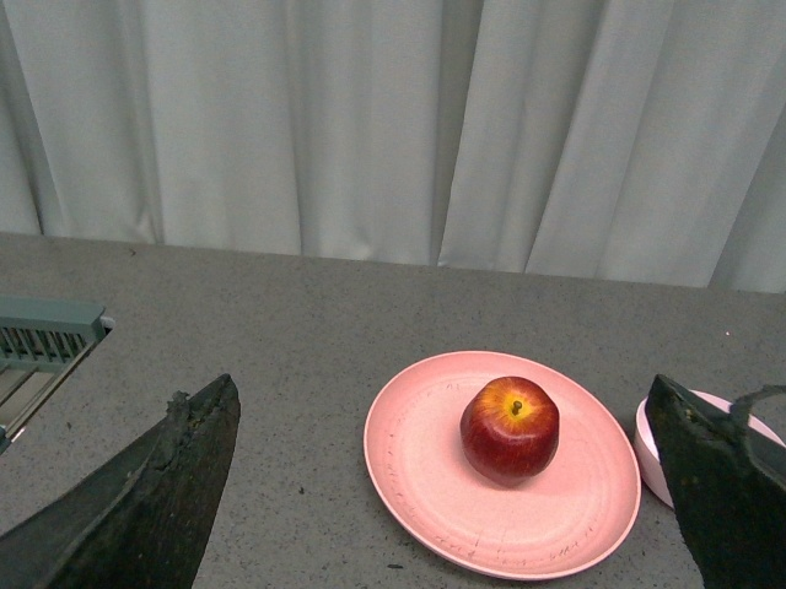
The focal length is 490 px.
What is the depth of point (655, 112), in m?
0.587
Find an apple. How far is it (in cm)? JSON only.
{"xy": [511, 417], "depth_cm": 37.7}
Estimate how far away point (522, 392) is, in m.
0.394
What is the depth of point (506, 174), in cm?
63.5
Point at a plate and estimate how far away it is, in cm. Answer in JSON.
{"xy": [553, 527], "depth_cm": 37.9}
